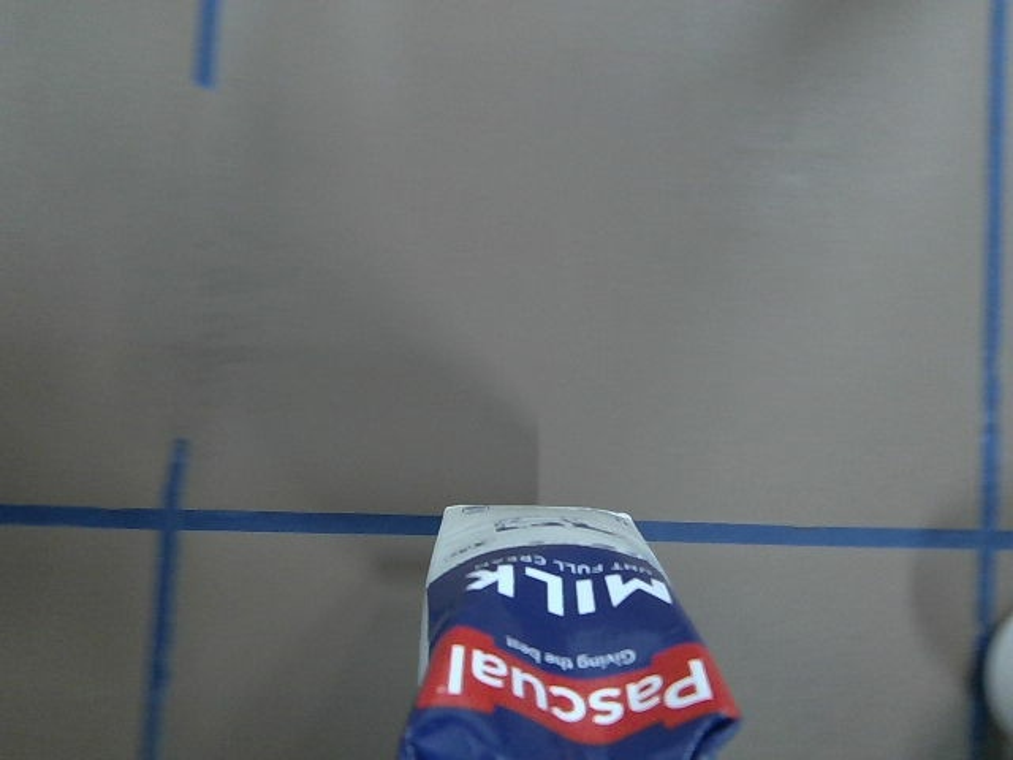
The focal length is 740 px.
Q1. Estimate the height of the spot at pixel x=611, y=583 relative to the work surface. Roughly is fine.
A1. 15 cm.

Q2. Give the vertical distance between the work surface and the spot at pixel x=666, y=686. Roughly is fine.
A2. 18 cm.

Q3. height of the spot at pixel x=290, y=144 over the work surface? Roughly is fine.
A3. 0 cm.

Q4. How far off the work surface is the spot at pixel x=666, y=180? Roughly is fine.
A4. 0 cm.

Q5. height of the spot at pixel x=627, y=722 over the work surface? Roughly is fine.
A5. 19 cm.

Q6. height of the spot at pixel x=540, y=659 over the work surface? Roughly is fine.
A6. 18 cm.

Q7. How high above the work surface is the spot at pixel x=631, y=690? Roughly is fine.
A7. 18 cm.

